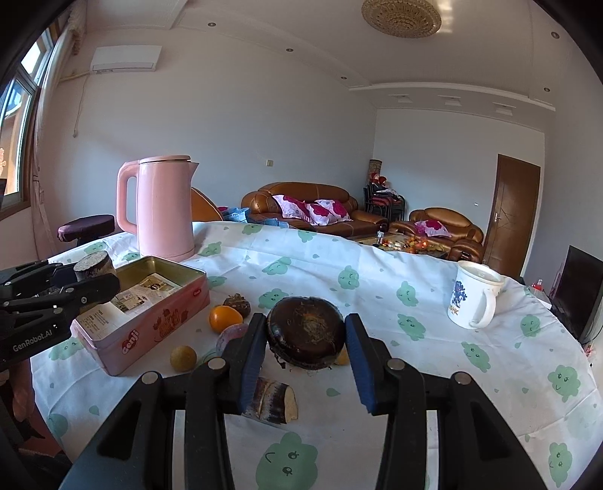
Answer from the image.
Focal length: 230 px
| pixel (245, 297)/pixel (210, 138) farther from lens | pixel (210, 138) |
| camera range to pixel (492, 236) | 3.0 m |
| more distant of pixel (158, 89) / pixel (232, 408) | pixel (158, 89) |
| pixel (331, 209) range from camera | 3.1 m |
